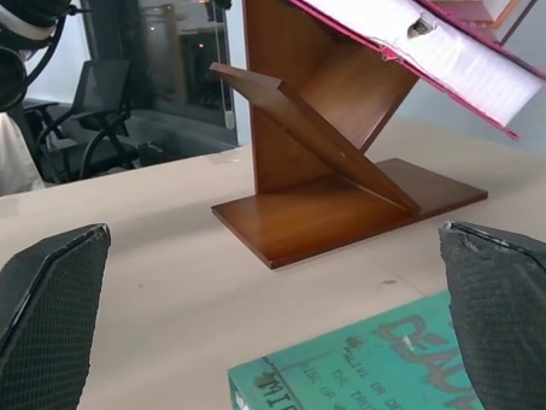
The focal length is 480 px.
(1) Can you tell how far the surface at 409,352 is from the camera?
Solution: ~30.4 cm
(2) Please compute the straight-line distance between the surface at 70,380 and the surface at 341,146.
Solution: ~41.8 cm
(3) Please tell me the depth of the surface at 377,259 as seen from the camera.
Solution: ~45.9 cm
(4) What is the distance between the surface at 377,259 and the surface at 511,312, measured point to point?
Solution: ~38.6 cm
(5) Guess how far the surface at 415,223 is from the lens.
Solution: ~51.9 cm
